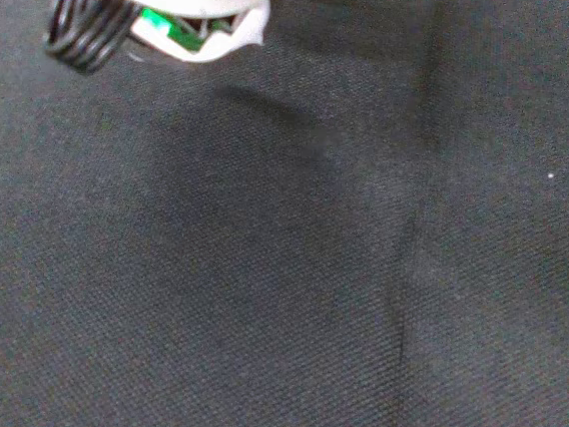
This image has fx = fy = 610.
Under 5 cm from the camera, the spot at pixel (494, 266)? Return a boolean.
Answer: false
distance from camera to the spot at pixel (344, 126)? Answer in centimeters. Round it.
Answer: 13 cm
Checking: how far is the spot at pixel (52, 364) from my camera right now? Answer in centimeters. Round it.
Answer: 10 cm
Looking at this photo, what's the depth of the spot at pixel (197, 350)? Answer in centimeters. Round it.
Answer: 10 cm
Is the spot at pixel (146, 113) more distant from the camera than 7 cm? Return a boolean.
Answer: true
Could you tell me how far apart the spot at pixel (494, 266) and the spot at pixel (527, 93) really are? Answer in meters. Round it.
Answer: 0.04 m
